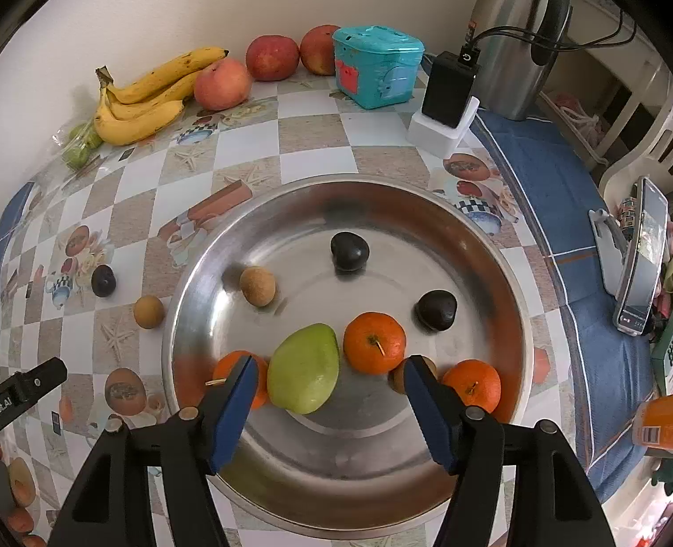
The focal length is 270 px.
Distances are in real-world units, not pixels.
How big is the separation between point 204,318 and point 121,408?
0.120m

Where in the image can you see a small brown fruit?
[397,377]

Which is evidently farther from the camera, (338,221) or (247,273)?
(338,221)

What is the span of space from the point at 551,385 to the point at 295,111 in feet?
1.197

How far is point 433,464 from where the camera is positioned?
13.6 centimetres

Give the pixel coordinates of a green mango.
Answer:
[305,368]

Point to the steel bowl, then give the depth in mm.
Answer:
(499, 269), 161 mm

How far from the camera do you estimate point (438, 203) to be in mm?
178

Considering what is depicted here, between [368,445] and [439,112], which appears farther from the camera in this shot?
[439,112]

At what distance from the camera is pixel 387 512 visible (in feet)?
0.366

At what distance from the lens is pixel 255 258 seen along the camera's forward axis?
7.49 inches

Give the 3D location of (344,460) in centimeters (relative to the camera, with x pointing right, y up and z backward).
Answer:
(0.6, -11.9, -14.4)

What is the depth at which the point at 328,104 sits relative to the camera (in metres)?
0.270

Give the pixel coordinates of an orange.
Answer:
[227, 362]

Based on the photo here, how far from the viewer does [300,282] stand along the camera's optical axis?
0.190 metres

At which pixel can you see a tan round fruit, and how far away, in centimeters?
(258,285), 17.0 centimeters

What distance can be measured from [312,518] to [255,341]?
123 mm

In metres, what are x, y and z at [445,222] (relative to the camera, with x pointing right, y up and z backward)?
(0.077, 0.037, -0.180)

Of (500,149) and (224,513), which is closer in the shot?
(224,513)

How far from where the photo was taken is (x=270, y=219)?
0.607 ft

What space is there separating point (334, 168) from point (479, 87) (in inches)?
10.35

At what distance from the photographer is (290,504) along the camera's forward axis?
11.6cm
